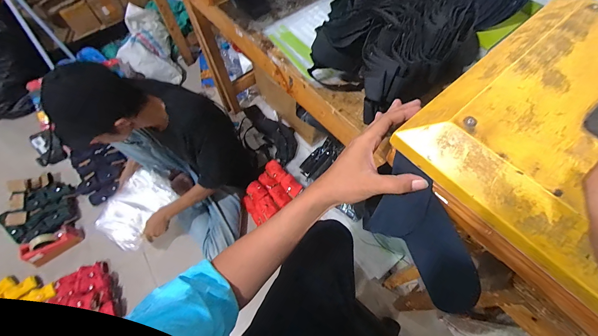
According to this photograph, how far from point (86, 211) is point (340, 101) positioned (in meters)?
1.210

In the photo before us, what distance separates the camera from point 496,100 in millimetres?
318

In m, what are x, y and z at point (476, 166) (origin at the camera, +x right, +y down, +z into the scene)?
(0.188, -0.002, 0.297)

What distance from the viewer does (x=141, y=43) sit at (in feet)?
4.798

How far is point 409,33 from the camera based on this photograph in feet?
1.484

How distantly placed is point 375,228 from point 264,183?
0.856m

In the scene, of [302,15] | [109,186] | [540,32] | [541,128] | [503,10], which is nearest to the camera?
[541,128]

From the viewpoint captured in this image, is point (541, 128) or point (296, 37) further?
point (296, 37)

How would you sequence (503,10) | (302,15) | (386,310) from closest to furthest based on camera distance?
(503,10), (302,15), (386,310)

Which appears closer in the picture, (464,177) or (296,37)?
(464,177)

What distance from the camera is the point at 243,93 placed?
5.042 feet

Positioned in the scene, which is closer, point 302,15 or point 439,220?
point 439,220

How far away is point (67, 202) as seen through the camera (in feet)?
3.892

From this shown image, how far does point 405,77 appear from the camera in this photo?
43.1 centimetres

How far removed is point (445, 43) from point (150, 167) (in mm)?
1090

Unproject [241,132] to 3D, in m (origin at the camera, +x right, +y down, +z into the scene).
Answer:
(-0.289, -0.176, 1.401)

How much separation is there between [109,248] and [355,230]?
988 millimetres

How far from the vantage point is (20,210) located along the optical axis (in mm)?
1150

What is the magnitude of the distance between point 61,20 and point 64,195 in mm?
978

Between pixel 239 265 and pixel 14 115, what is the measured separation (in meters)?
1.669

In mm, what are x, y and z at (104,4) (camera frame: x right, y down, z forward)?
(-1076, -908, 1553)

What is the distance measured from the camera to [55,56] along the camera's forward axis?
1.604 m

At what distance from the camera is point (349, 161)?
0.369 m
